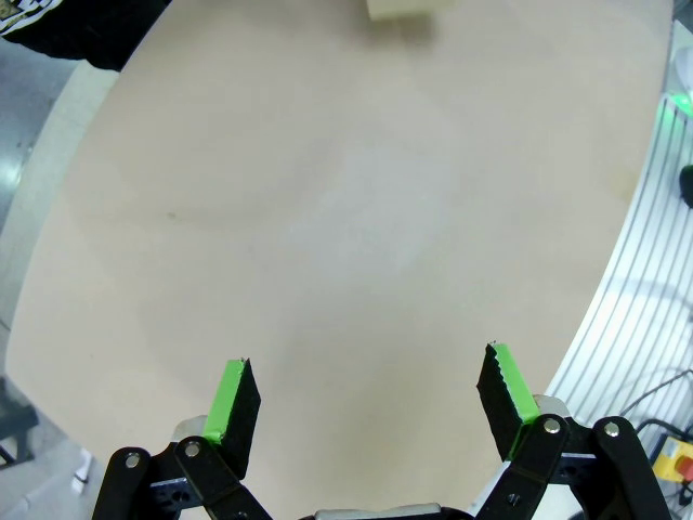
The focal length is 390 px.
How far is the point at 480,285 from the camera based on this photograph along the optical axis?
1.214 feet

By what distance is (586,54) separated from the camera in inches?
14.45

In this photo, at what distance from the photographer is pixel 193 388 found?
0.378 m

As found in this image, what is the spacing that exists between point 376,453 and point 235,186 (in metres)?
0.306

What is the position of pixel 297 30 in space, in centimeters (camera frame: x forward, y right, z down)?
(37.7, -5.4, -25.8)

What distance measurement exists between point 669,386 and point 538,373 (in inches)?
15.68

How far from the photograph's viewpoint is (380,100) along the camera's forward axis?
374 millimetres

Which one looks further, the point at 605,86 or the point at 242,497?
the point at 605,86

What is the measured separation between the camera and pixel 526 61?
36.9 cm

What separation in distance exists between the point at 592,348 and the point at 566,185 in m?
0.284

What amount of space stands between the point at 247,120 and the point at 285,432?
12.70 inches

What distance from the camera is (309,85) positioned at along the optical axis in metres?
0.376

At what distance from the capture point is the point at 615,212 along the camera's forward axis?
1.202 feet

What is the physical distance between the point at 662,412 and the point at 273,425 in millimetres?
648

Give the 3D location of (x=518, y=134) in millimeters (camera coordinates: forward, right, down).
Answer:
(369, 180, -137)

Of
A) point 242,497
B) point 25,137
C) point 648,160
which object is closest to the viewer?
point 242,497

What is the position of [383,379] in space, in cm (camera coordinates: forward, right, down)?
(37.2, 3.7, 11.1)

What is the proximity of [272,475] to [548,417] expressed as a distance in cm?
36.4

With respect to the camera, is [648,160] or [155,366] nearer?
[155,366]

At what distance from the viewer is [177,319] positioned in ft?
1.244

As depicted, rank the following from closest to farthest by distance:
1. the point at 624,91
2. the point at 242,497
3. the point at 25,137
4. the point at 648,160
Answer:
the point at 242,497 < the point at 624,91 < the point at 648,160 < the point at 25,137

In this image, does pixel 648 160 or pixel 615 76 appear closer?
pixel 615 76

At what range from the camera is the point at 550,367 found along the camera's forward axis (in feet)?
1.206
